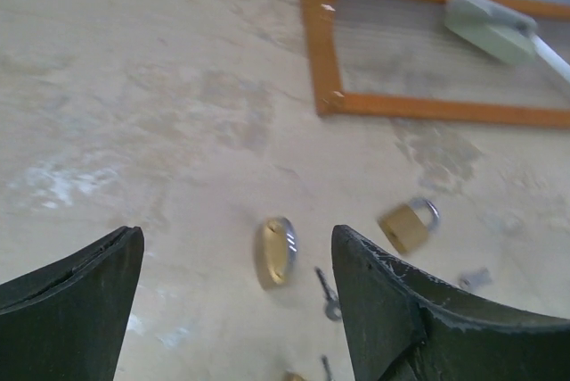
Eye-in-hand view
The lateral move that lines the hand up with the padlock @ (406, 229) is 0.139 m right.
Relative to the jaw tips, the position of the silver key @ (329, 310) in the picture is lower.
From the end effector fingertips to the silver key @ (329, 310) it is 0.191 m.
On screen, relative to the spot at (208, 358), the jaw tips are higher.
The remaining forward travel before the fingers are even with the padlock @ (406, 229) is 0.105 m.
